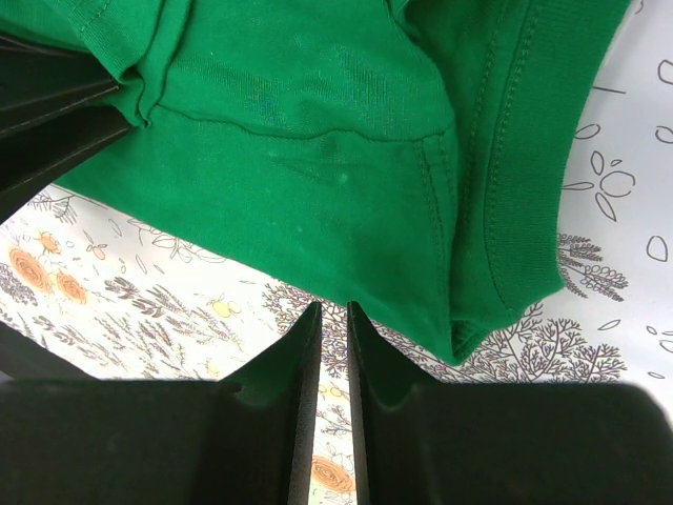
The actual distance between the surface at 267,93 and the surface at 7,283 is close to 32.7 cm.
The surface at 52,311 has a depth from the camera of 32.4 cm.
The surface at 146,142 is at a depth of 17.1 cm.
